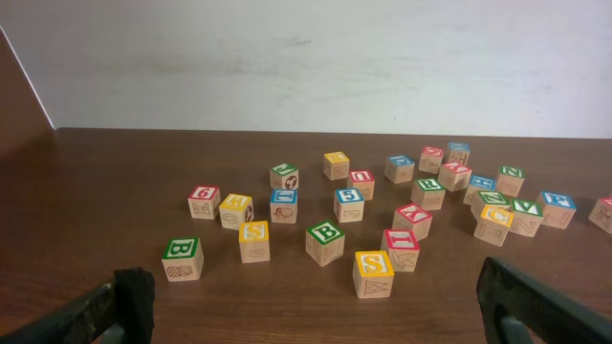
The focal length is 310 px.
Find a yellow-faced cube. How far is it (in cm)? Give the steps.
Location: (236, 205)
Opposite edges: (220, 214), (252, 209)
Size in the image = √((252 - 220)² + (214 - 209)²) = 32 px
True size ≈ 3.7 cm
Distance = focal length · true size / size in the image = 310 · 3.7 / 32 = 35.8 cm
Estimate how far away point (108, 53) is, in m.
0.569
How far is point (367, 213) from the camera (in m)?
0.400
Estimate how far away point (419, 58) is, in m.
0.547
